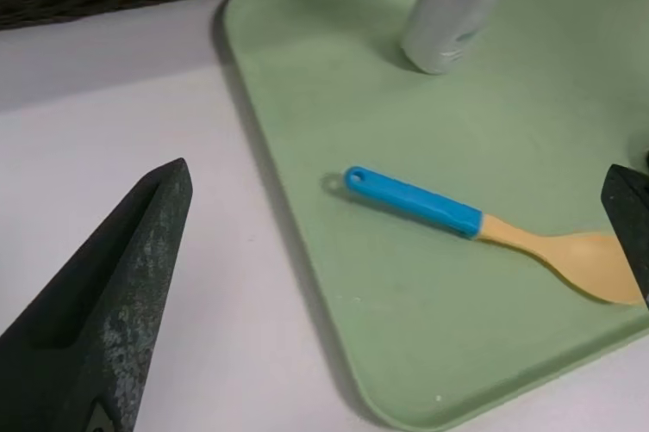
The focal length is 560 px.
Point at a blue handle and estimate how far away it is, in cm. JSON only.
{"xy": [453, 215], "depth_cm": 29.2}
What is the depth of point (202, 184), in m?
0.290
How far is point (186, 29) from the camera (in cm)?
32.4
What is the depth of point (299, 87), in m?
0.321
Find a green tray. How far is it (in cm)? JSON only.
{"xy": [626, 49], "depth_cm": 38.4}
